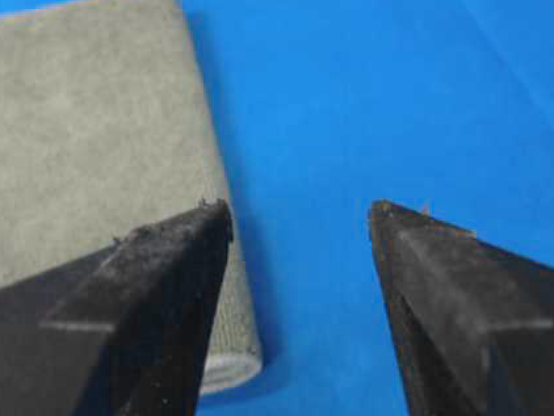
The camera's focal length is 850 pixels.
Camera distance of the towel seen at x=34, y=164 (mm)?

430 mm

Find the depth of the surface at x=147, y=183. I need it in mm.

415 mm

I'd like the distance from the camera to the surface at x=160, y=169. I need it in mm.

418 mm

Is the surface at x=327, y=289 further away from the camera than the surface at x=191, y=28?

No

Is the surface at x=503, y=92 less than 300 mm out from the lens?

No

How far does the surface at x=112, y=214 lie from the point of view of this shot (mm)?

409 mm

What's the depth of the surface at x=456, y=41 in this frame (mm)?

468 mm

